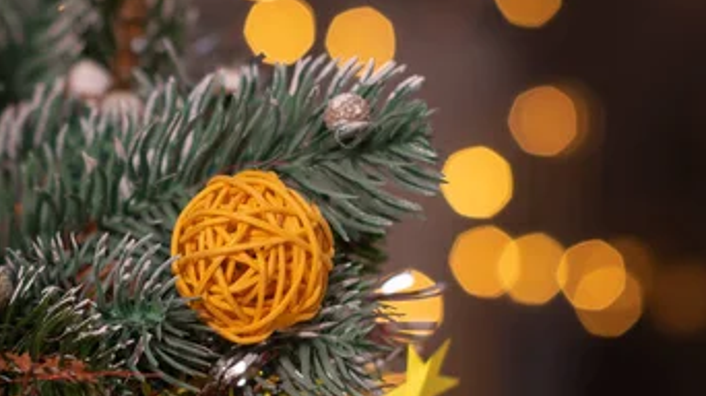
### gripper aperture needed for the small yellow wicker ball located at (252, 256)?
3.1 cm

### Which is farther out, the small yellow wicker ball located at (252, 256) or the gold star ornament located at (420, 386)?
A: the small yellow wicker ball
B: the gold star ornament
B

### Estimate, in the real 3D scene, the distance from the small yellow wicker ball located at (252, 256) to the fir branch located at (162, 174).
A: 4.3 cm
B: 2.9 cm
A

